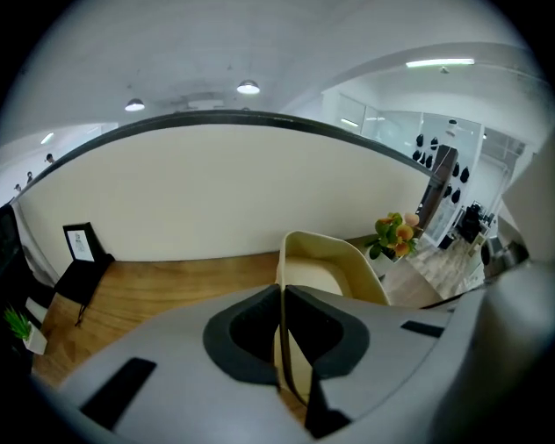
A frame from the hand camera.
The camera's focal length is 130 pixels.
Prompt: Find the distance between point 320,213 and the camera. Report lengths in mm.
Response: 286 mm.

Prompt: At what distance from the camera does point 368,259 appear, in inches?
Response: 10.2 in.

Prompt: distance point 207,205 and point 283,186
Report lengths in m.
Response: 0.137 m.

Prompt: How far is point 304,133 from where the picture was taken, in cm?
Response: 19.0 cm.

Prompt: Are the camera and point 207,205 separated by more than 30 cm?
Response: No.

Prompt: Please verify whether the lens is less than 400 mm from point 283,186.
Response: Yes.

